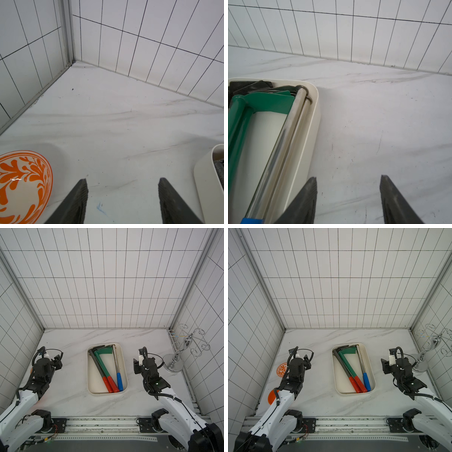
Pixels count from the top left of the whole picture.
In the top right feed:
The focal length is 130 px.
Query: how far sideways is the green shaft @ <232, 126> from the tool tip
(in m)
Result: Just about 0.237 m to the left.
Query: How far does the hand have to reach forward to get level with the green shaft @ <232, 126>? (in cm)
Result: 15.1 cm ahead.
